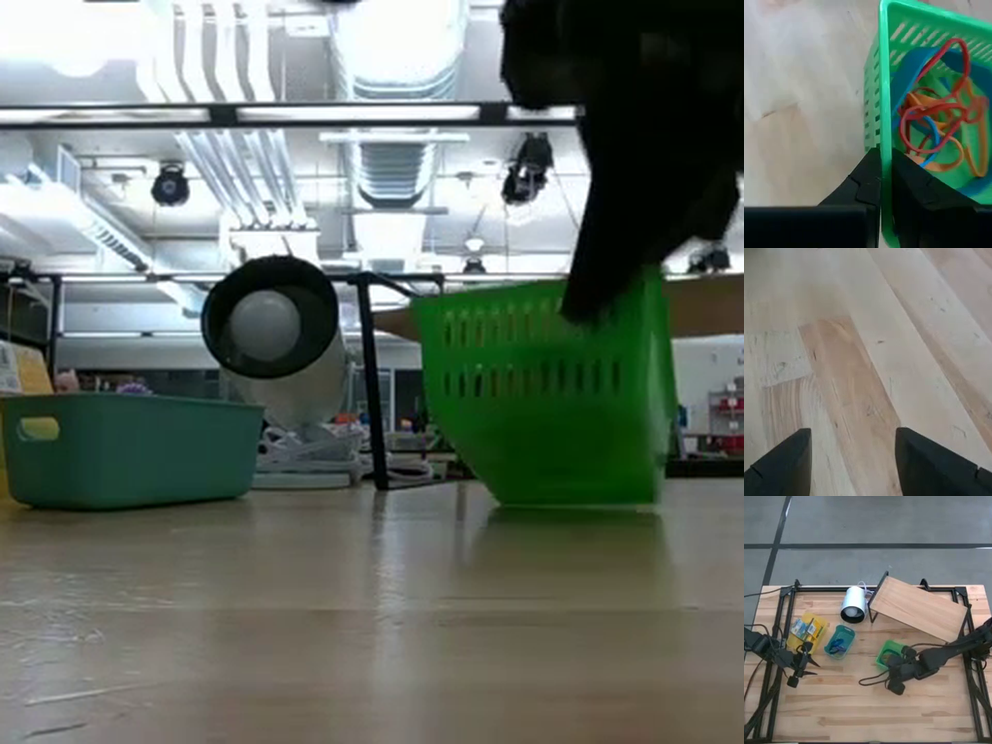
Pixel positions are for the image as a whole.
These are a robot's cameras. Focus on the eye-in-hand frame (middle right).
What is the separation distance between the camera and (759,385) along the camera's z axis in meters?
0.220

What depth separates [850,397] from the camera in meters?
0.217

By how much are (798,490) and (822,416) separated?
0.135 metres

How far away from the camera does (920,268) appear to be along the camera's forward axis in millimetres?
293

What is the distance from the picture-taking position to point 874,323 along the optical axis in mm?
255

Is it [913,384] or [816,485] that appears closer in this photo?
[816,485]

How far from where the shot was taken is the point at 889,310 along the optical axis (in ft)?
0.865

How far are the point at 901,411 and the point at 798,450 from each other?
0.137m

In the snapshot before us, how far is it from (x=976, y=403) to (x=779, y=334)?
6.01 inches

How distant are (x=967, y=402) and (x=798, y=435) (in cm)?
15.0

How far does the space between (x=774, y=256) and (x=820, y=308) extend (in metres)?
0.088

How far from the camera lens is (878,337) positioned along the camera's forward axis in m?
0.247

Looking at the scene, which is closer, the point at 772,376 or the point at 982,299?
the point at 772,376

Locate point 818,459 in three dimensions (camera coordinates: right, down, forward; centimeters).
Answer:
(-3.1, 5.4, 19.1)

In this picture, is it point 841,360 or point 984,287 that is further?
point 984,287

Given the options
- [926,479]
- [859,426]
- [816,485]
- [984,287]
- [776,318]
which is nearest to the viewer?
[926,479]

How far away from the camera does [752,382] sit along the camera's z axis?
0.725 ft

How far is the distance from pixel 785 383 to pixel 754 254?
6.29 inches

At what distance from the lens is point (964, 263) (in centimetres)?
29.9

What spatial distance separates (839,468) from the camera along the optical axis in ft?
0.620

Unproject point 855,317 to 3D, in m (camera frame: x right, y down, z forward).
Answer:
(-0.011, -0.044, 0.259)

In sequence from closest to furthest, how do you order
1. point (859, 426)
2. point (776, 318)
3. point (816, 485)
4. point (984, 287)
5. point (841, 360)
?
point (816, 485) < point (859, 426) < point (841, 360) < point (776, 318) < point (984, 287)

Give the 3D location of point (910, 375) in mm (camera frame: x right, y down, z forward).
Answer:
(28, 3, 228)
